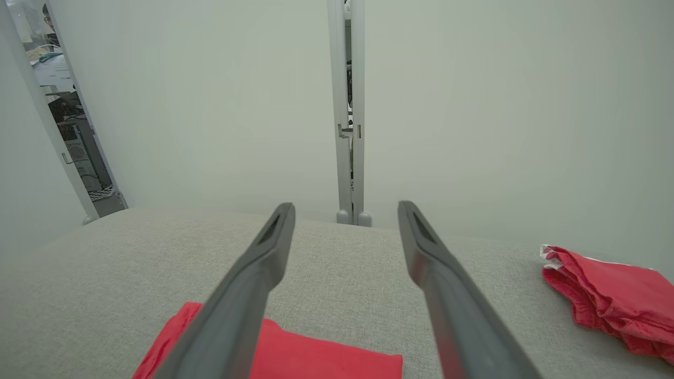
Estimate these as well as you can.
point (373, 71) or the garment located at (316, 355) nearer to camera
The garment located at (316, 355) is nearer.
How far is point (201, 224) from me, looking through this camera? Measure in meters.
Roughly 0.512 m.
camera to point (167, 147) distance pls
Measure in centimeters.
Roughly 91.2 cm.
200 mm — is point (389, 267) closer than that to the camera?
No.
